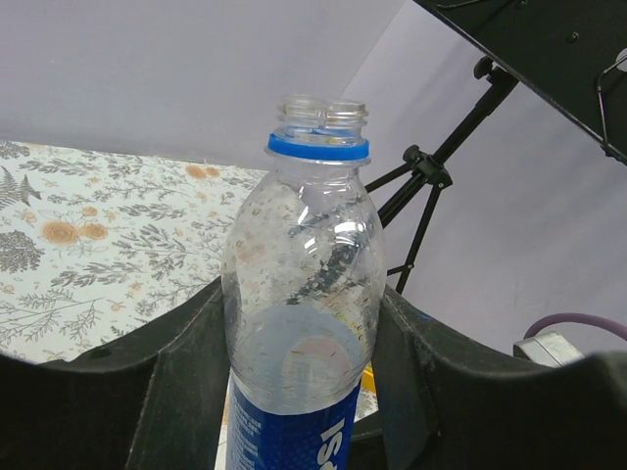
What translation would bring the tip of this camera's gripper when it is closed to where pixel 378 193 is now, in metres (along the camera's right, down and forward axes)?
(0.150, -0.110, 0.636)

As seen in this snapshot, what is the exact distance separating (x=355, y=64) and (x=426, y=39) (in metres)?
0.155

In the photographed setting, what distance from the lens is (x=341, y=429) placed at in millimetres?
131

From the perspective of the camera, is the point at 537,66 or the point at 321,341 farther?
the point at 537,66

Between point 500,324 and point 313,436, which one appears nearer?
point 313,436

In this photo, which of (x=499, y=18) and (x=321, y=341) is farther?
(x=499, y=18)

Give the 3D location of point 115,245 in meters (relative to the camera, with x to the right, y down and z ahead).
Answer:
(-0.259, 0.009, 0.519)

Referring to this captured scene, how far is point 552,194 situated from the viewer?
582 mm

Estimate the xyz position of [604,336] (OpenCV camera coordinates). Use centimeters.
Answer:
(42.7, 14.0, 54.2)

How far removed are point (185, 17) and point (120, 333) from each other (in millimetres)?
455

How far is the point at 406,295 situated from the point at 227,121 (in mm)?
490

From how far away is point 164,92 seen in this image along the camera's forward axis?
634mm

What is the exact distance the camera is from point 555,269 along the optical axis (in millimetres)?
584

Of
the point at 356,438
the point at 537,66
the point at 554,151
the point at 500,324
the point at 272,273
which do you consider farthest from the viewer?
the point at 500,324

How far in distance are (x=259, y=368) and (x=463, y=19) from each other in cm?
43.6

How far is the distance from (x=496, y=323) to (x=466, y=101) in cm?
38.6

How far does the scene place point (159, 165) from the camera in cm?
68.7

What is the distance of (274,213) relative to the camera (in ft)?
0.368

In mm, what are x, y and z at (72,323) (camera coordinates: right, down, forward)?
(-257, 93, 418)

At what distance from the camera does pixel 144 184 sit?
632mm

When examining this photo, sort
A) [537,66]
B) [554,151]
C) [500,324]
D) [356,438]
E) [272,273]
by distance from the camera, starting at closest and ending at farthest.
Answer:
[272,273] → [356,438] → [537,66] → [554,151] → [500,324]

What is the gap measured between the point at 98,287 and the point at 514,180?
629 mm

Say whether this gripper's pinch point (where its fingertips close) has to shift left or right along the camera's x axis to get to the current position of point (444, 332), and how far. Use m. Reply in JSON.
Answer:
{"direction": "right", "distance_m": 0.034}

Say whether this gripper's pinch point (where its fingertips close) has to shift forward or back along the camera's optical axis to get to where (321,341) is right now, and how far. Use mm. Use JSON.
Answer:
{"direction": "back", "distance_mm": 36}

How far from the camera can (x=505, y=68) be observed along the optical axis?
380 mm

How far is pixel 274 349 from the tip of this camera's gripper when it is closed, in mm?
39

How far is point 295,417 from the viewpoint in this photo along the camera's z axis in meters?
0.121
